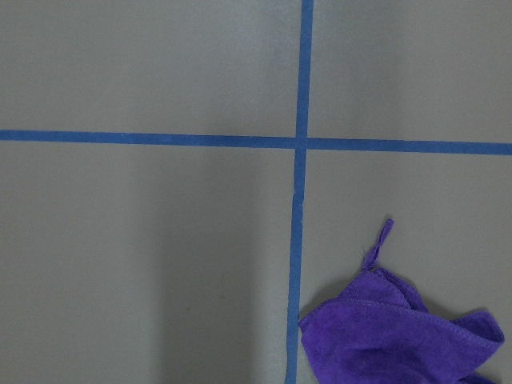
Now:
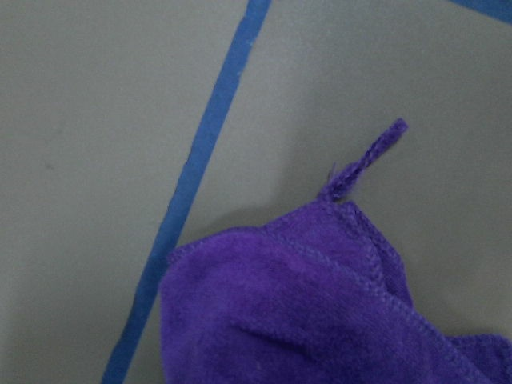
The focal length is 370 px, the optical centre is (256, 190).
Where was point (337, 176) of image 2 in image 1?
[367, 257]
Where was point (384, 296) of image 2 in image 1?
[410, 312]
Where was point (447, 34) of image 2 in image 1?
[396, 168]
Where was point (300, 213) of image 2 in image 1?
[356, 282]
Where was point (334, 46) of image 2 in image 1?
[343, 192]
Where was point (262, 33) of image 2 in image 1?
[305, 198]
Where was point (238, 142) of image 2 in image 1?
[312, 255]
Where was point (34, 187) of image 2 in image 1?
[219, 310]
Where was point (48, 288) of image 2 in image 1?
[241, 359]
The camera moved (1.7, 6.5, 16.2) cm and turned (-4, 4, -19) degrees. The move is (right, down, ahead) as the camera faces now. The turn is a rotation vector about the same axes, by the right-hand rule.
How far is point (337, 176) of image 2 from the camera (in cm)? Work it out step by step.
Match in image 1: (367, 257)
Lens distortion: small
Corrected for the turn = (367, 257) rotated by (4, -4, 19) degrees = (316, 257)
Shift in y = 257 - 176 = 81 px
Pixels from centre = 257 - 190 = 67 px
Depth = (focal length * move down - pixels from centre * move ahead) / shift = (370 * 6.5 - 67 * 16.2) / 81 = (2405 - 1085.4) / 81 = 1319.6 / 81 = 16.3 cm
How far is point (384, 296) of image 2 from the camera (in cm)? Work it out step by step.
Match in image 1: (410, 312)
Lens distortion: small
Corrected for the turn = (410, 312) rotated by (4, -4, 19) degrees = (336, 319)
Shift in x = 336 - 384 = -48 px
Pixels from centre = 336 - 256 = 80 px
Depth = (focal length * move right - pixels from centre * move ahead) / shift = (370 * 1.7 - 80 * 16.2) / (-48) = (629 - 1296) / (-48) = -667 / (-48) = 13.9 cm
